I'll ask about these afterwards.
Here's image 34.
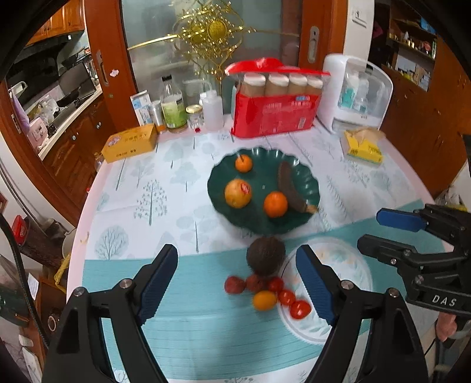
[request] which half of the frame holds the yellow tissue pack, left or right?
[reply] right
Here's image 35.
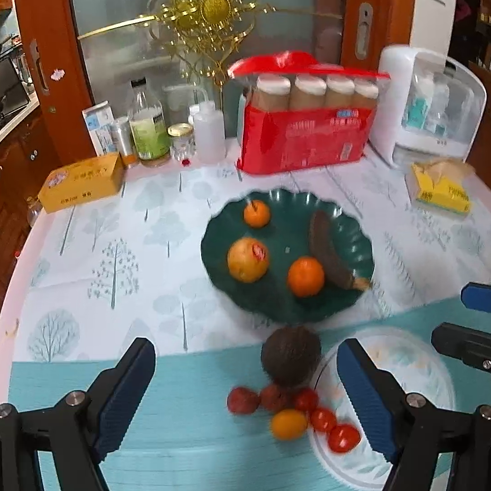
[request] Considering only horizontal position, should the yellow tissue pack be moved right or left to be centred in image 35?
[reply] left
